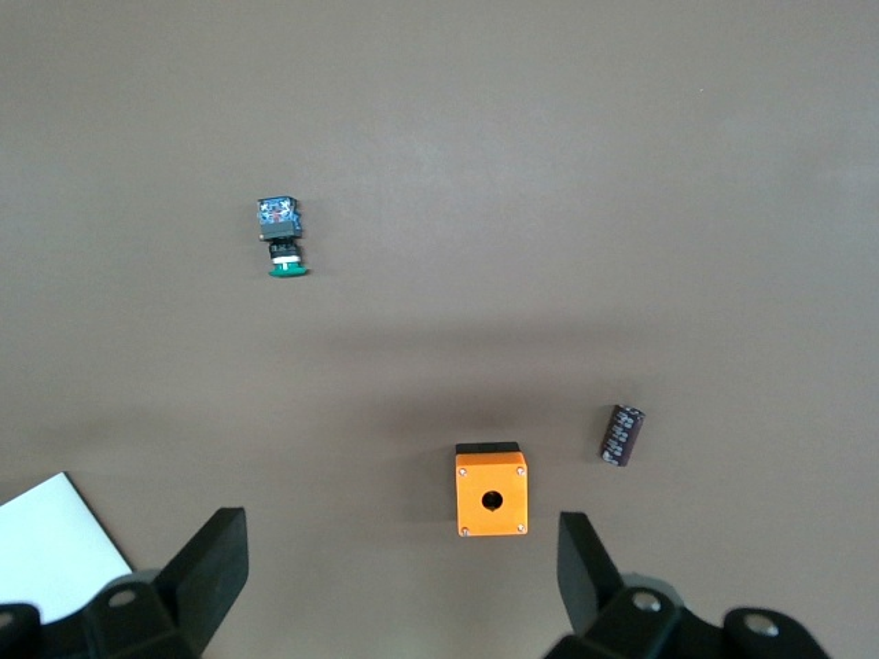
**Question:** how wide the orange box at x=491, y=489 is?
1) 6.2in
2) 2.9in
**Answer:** 2)

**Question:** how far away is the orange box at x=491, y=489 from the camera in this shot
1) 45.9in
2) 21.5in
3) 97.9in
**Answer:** 2)

